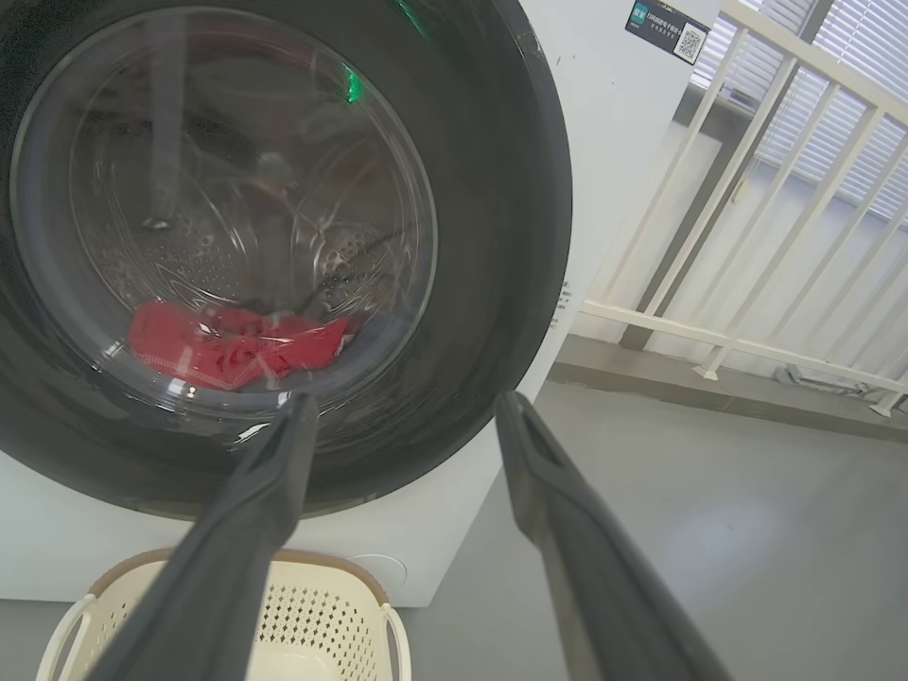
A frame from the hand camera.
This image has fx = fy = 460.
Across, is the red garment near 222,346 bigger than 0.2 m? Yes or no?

No.

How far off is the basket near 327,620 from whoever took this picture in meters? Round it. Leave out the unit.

0.54

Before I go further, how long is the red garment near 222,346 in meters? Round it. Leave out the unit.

0.18

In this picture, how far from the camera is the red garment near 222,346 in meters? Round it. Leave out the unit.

0.44

